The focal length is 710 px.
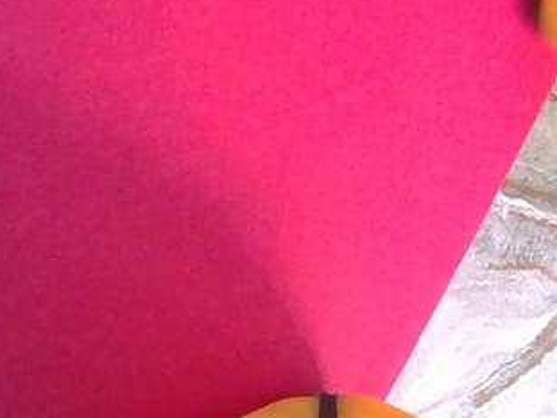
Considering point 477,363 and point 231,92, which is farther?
point 477,363

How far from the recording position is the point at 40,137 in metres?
0.070

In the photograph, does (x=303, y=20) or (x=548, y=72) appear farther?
(x=548, y=72)

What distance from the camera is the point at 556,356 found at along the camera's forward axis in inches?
4.84

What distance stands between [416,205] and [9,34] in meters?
0.056

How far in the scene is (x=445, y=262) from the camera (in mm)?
103

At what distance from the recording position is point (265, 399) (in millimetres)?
90

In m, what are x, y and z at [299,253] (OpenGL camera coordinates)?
(0.003, -0.005, -0.088)

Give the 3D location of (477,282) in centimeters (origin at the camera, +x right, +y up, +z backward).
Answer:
(3.1, -1.1, -10.9)

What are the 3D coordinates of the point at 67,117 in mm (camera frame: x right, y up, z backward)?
(-21, 9, -71)

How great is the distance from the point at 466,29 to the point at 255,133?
0.120 feet

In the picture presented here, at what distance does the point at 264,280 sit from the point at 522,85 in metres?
0.052

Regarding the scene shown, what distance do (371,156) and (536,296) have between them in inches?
1.83

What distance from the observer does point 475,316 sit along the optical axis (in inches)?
4.34

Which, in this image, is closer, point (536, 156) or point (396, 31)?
point (396, 31)

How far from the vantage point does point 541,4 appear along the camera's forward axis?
0.337ft

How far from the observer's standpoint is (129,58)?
0.072 meters

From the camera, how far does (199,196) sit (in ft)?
0.261

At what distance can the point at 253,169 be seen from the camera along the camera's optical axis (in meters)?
0.082
